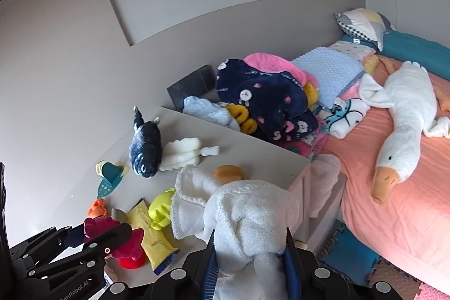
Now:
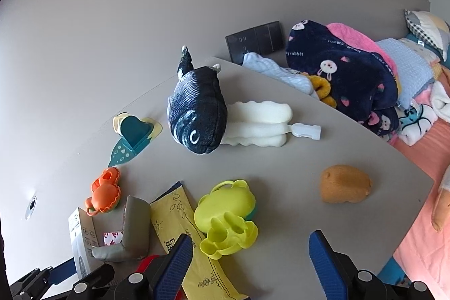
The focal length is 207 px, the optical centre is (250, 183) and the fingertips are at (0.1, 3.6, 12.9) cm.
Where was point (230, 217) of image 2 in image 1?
[165, 207]
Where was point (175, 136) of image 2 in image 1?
[135, 170]
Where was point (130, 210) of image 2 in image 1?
[113, 216]
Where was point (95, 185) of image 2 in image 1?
[90, 211]
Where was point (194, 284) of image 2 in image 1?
[149, 245]
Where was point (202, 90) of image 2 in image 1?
[146, 140]
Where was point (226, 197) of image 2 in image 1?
[162, 197]
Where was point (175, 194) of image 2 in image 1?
[140, 205]
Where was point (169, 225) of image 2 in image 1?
[136, 221]
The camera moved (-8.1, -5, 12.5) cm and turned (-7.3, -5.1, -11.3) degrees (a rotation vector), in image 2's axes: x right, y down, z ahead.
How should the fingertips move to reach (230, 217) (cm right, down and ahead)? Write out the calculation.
Same point in image 1: (165, 207)
Lens distortion: small
Corrected for the turn = (165, 207) rotated by (7.3, 5.1, 11.3) degrees = (185, 166)
Shift in y = 166 - 217 = -51 px
Pixels from centre = 166 - 183 = -17 px
Depth = (focal length * move down - pixels from centre * move ahead) / shift = (207 * (-5) - (-17) * 12.5) / (-51) = (-1035 - (-212.5)) / (-51) = -822.5 / (-51) = 16.1 cm
Right of the camera = (x - centre x) * depth / focal length = (230 - 250) * 16.1 / 207 = -1.6 cm
Down from the camera = (y - centre y) * depth / focal length = (217 - 183) * 16.1 / 207 = 2.6 cm
Offset = (right, down, depth) - fingertips = (-1.6, 2.6, 16.1) - (0.1, 3.6, 12.9) = (-1.7, -1.0, 3.2) cm
Between the fingers? no
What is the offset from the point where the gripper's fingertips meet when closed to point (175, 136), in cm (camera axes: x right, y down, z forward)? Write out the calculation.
Same point in image 1: (135, 170)
Lens distortion: too large to triangulate
Depth by eye ≈ 20.5 cm
Right of the camera ≈ -7.9 cm
Down from the camera ≈ -4.9 cm
Offset = (right, down, depth) - fingertips = (-7.9, -4.9, 20.5) - (0.1, 3.6, 12.9) = (-8.0, -8.5, 7.6) cm
Between the fingers? no
